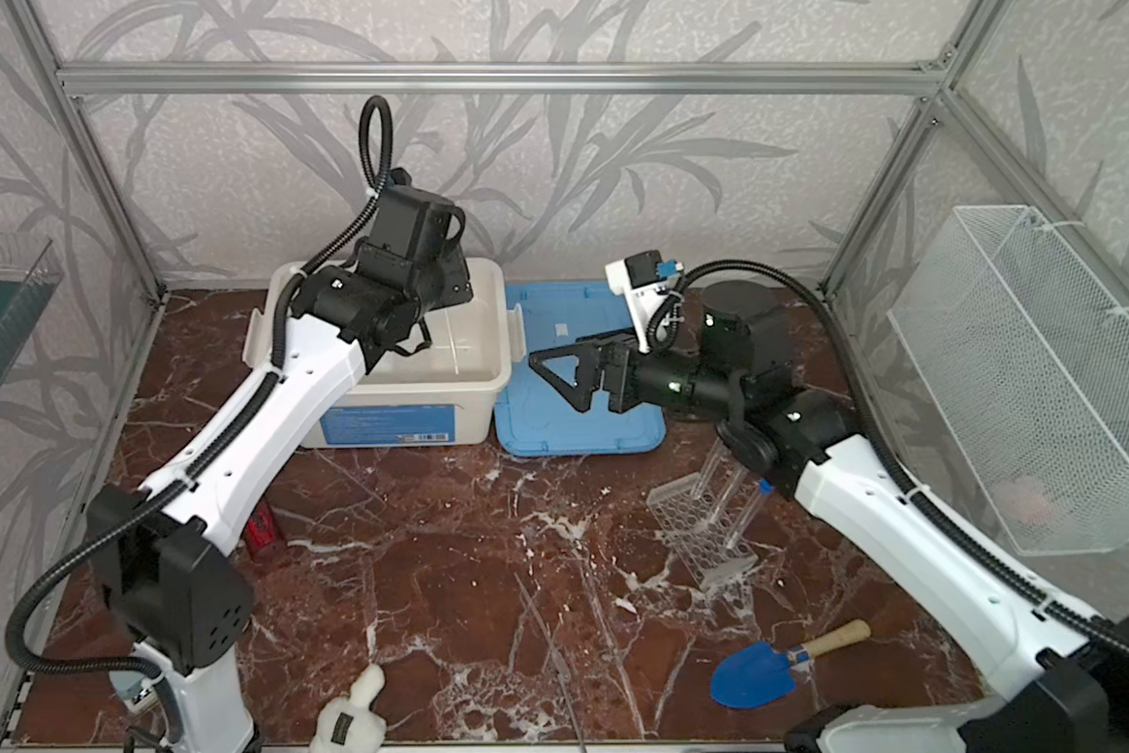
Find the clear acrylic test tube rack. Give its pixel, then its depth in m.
(709, 517), 0.938 m
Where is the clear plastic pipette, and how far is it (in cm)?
(559, 661), 84.0 cm
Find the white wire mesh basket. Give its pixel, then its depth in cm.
(1088, 441), 62.8 cm
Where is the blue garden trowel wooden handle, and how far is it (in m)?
(755, 675), 0.841 m
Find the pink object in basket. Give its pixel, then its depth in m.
(1025, 499), 0.739 m
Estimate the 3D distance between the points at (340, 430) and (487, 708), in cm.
39.2
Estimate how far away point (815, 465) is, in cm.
53.1
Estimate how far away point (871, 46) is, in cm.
95.5
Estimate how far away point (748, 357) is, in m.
0.574
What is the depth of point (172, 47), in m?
0.952
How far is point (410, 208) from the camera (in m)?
0.588
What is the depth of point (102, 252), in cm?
112.9
